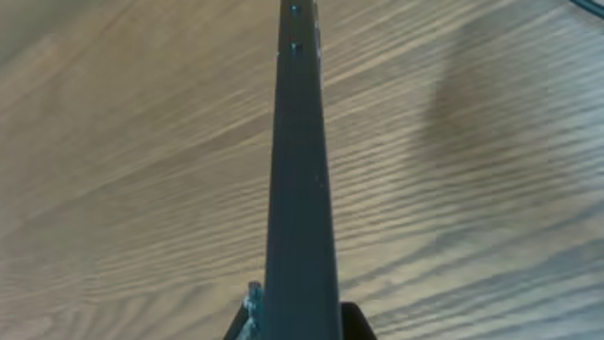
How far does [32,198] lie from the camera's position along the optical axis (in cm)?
52.7

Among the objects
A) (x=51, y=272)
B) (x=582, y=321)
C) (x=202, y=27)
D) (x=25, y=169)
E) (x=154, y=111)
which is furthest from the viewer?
(x=25, y=169)

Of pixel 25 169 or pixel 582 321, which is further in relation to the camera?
pixel 25 169

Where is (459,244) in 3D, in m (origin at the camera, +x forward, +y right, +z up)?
(0.271, 0.075, -0.035)

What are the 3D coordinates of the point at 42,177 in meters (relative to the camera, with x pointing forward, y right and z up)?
(0.518, -0.232, -0.006)

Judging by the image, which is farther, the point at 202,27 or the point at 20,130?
the point at 20,130

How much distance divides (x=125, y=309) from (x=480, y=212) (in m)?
0.281

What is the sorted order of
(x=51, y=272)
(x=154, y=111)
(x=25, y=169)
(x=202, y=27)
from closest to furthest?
(x=202, y=27) → (x=154, y=111) → (x=51, y=272) → (x=25, y=169)

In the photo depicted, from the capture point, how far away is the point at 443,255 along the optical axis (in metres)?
0.276

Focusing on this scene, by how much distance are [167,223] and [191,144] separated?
59 mm

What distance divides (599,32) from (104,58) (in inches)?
14.77

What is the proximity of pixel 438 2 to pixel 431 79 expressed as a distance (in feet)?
0.132

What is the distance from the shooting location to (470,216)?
269 mm

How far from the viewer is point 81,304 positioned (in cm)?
46.6

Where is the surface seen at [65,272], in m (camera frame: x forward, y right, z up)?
(0.484, -0.195, -0.084)

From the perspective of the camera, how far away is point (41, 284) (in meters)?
0.507

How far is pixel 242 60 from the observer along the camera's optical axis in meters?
0.369

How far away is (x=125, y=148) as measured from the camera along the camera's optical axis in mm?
444

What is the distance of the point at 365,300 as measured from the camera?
0.303 meters

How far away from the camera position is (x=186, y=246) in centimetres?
39.2

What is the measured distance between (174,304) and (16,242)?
0.229m

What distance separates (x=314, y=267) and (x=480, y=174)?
0.677ft

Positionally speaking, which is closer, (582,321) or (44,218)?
(582,321)
